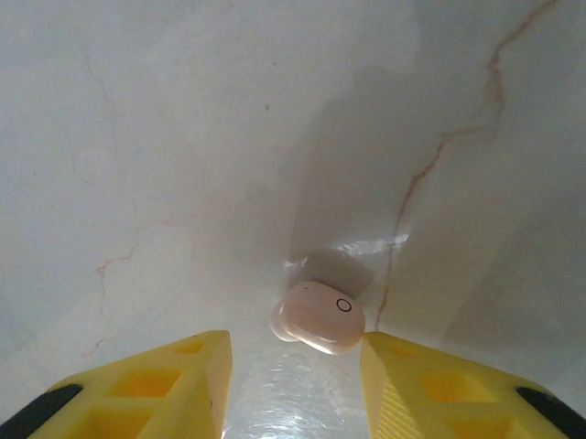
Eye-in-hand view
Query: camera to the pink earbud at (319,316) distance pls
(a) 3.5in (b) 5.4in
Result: (a)
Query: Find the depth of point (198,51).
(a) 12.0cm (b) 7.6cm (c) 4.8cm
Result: (b)
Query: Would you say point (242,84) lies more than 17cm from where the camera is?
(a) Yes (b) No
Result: (b)
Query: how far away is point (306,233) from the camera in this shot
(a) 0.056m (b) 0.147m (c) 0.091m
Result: (c)
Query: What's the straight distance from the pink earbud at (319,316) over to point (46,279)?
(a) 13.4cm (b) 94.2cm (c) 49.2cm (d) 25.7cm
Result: (a)
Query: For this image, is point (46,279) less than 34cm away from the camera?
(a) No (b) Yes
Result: (b)
